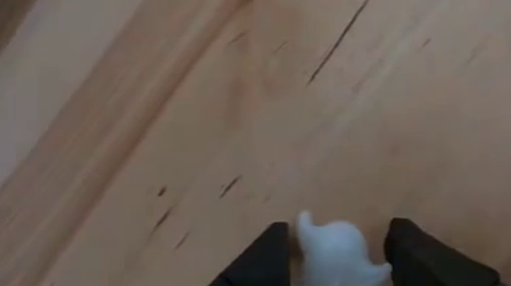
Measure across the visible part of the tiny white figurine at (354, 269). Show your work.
Actual size ~ 2.1 cm
Opposite edges: (302, 265), (391, 272)
Apparent size = sqrt((391 - 302)**2 + (272 - 265)**2) = 89 px
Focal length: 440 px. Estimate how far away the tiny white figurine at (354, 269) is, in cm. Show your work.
Depth = focal length * actual size / apparent size = 440 * 2.1 / 89 = 10.4 cm
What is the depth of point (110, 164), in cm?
10.8
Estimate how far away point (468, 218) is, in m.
0.099
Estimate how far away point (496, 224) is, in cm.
9.8
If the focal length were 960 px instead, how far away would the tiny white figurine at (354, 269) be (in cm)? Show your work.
Depth = focal length * actual size / apparent size = 960 * 2.1 / 89 = 22.7 cm
